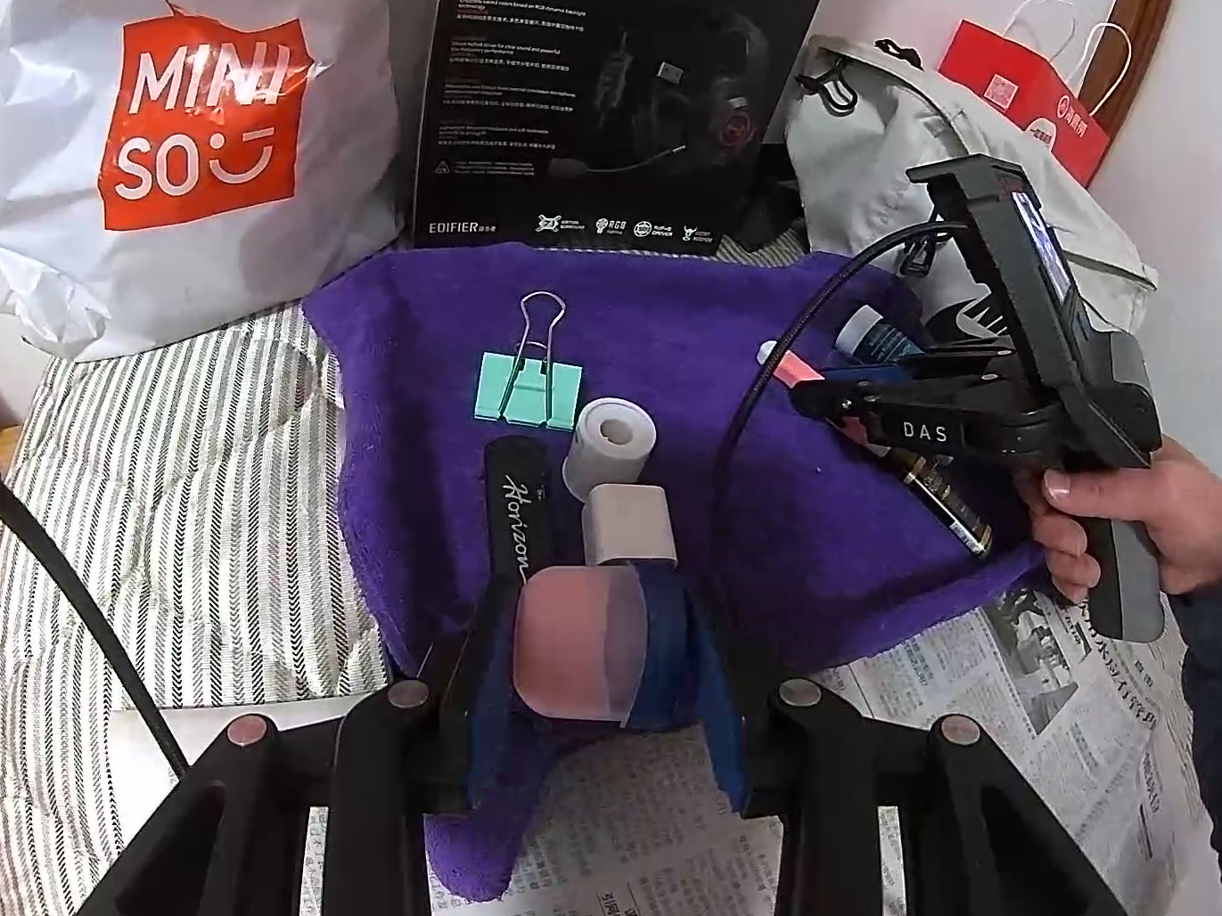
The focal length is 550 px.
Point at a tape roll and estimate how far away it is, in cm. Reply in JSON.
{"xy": [612, 445], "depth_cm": 19.2}
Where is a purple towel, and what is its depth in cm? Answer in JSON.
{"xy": [835, 565], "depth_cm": 21.7}
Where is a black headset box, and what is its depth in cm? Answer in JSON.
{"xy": [622, 26], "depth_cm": 21.9}
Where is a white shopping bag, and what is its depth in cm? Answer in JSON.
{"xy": [192, 110], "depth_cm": 12.5}
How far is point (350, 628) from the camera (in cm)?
16.2
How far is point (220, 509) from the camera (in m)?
0.173
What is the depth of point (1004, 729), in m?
0.182
